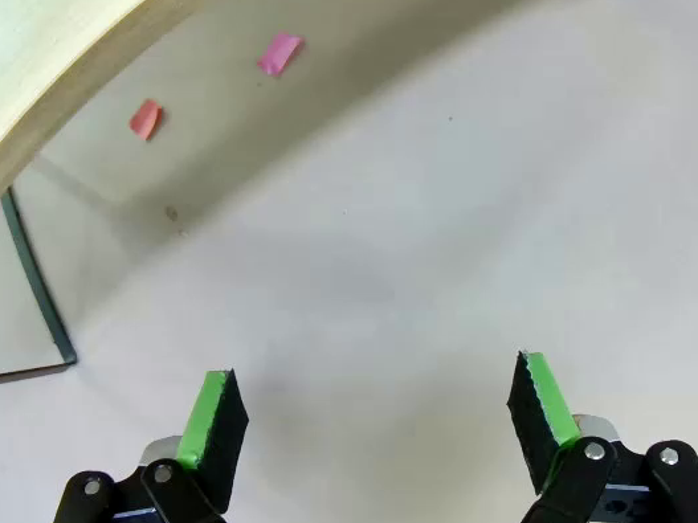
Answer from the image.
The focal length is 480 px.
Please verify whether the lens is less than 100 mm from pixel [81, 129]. no
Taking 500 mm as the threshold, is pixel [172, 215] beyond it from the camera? no
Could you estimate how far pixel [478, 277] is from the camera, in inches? I'd estimate 9.0 in.
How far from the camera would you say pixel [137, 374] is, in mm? About 255 mm from the camera.
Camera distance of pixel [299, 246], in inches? Depth: 9.6 in.
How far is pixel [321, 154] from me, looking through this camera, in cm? Close to 24.4 cm.
